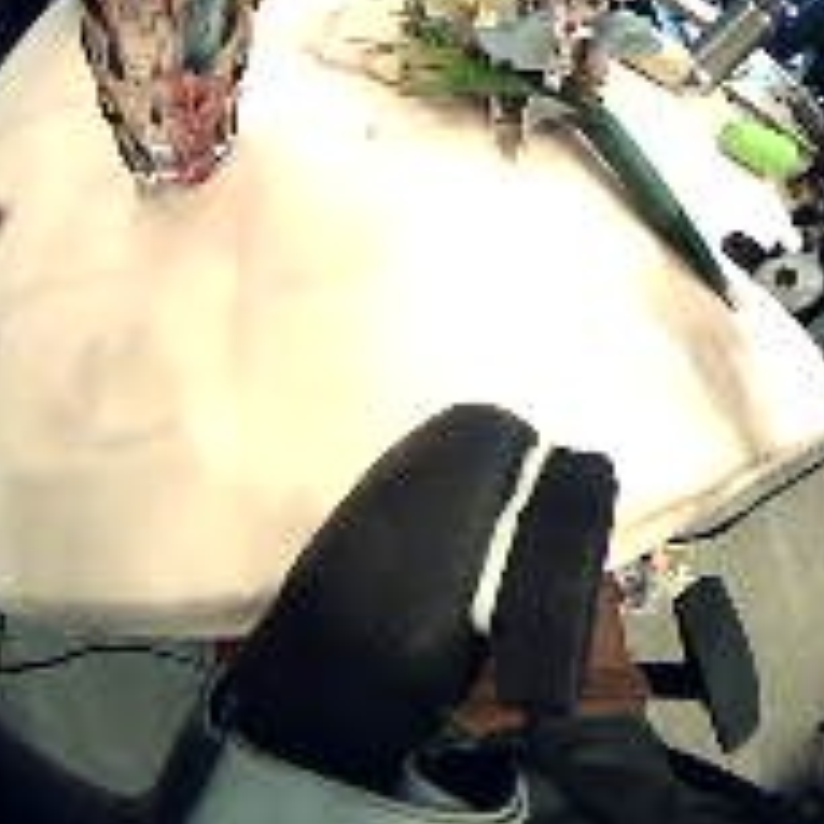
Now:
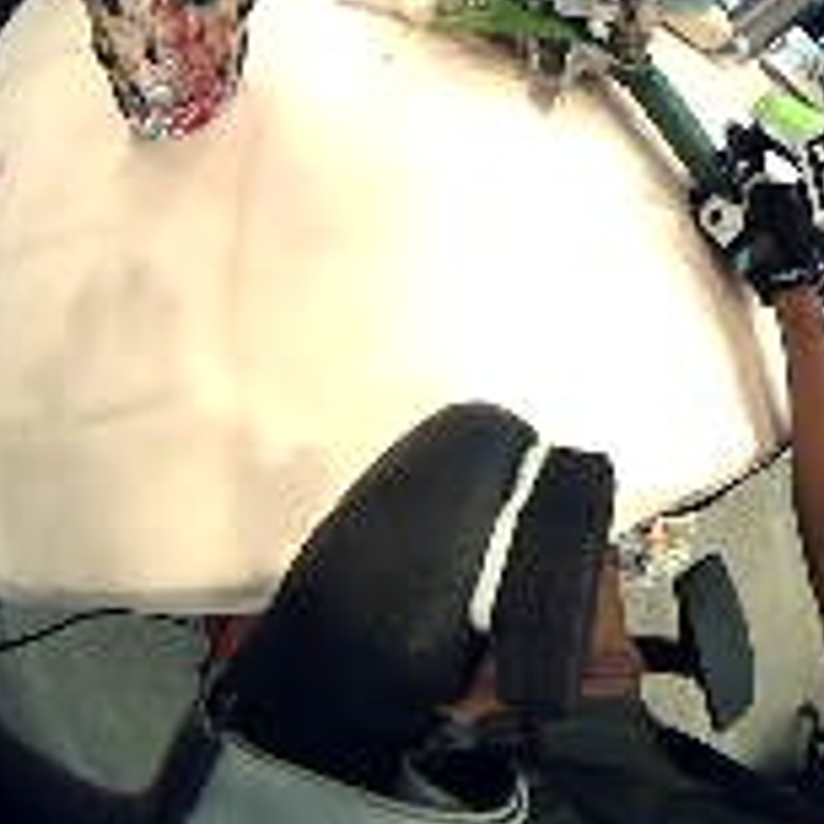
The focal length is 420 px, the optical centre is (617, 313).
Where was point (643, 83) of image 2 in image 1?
[599, 130]
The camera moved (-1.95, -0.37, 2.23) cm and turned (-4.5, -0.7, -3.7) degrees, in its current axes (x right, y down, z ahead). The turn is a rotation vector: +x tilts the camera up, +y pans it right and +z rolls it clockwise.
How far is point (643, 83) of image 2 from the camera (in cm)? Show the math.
Match in image 1: (599, 130)
Lens distortion: too large to triangulate
Estimated depth ~ 33.6 cm
